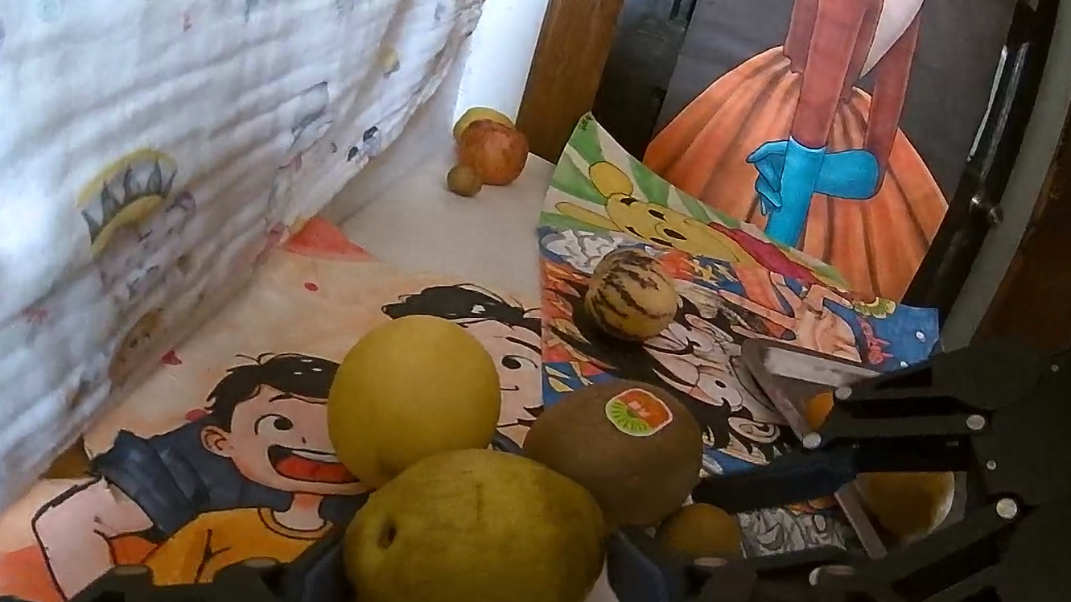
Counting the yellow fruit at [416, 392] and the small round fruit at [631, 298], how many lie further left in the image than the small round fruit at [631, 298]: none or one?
one
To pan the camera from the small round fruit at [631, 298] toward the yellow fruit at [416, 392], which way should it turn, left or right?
left
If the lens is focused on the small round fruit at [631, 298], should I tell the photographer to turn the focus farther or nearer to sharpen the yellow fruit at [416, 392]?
nearer
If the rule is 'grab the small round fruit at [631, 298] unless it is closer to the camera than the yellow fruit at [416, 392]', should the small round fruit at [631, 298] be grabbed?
yes
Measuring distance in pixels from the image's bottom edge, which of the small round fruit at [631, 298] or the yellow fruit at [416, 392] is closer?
the yellow fruit
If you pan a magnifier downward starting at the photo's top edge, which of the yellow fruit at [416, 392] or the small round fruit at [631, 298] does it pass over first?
the small round fruit
